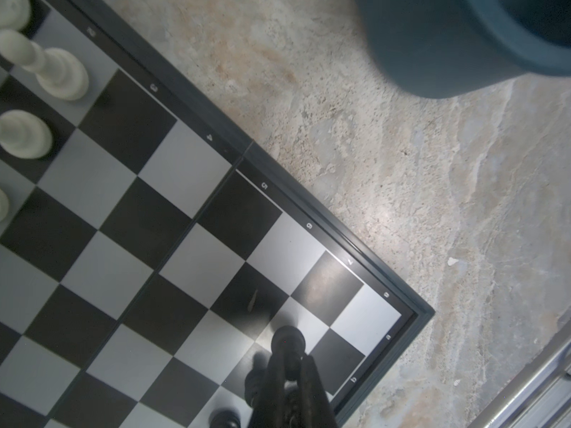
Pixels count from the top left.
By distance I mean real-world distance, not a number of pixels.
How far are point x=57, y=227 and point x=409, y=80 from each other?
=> 16.5 centimetres
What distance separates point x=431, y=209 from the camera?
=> 14.4 centimetres
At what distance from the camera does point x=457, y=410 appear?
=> 16.3 centimetres
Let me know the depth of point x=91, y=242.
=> 10.3 centimetres
